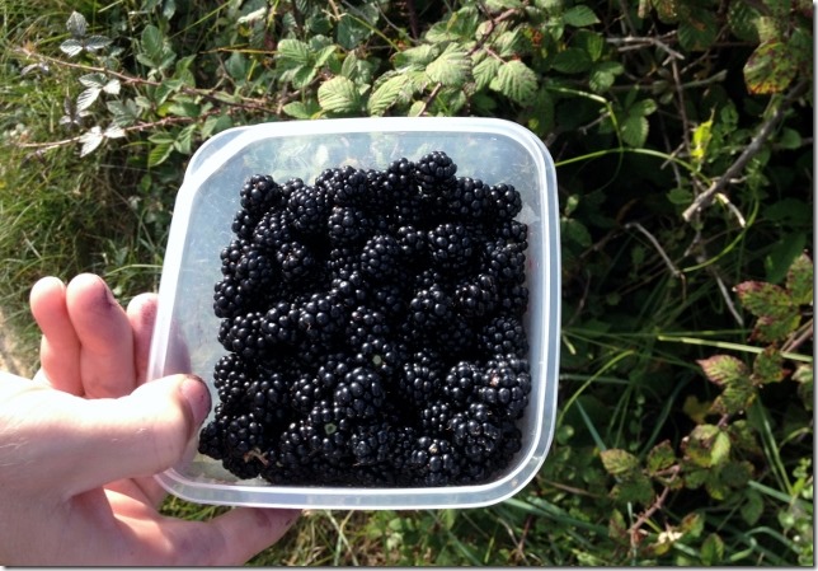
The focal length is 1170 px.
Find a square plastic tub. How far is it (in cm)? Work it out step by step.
Position in the image: (309, 160)
Edges: (153, 351), (556, 210)
Size in pixels = sqrt((556 - 153)**2 + (351 - 210)**2) = 427 px
Real size ~ 15.0 cm
Depth = focal length * real size / size in pixels = 1170 * 15.0 / 427 = 41.1 cm
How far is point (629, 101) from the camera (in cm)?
44.0
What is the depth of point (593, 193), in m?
0.461
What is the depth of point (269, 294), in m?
0.398
